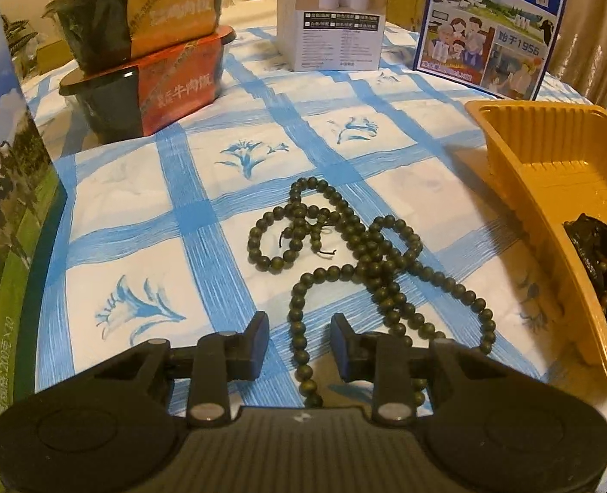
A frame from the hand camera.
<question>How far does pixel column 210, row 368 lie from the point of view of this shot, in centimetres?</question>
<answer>7.9 centimetres</answer>
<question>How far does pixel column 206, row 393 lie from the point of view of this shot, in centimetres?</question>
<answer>6.7 centimetres</answer>
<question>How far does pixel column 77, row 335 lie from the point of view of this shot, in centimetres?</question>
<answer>15.1 centimetres</answer>
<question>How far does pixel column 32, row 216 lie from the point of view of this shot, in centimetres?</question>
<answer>16.8 centimetres</answer>
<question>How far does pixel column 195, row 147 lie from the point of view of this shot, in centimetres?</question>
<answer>26.7 centimetres</answer>
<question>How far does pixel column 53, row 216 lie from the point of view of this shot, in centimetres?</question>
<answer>19.9 centimetres</answer>
